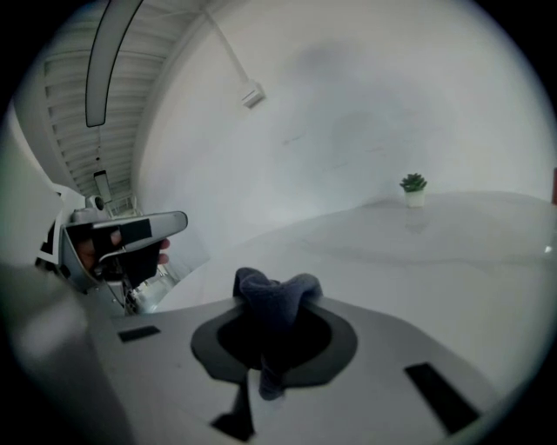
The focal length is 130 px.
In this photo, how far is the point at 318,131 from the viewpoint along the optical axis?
0.387 meters

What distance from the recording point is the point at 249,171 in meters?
0.567

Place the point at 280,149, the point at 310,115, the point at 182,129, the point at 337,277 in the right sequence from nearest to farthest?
the point at 337,277 < the point at 310,115 < the point at 280,149 < the point at 182,129

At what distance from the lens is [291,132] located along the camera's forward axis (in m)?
0.427

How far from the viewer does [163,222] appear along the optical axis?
11.6cm

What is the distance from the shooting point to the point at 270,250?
413 millimetres

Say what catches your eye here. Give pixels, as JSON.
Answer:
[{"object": "cloth", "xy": [272, 298]}]

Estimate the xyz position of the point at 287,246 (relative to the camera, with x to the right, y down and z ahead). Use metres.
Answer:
(0.021, 0.067, 0.392)

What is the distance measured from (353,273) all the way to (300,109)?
526 millimetres

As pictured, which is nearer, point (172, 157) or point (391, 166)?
point (391, 166)

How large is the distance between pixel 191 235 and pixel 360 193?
4.341 feet

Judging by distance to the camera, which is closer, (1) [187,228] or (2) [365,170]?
(2) [365,170]

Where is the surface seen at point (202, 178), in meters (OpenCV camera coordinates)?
(-0.489, -0.286, 0.725)

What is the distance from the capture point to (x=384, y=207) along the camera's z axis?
347mm

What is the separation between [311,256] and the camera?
29.7 cm

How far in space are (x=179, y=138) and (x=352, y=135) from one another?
104.7cm

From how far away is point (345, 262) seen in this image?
230 millimetres

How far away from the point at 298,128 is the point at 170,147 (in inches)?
41.30
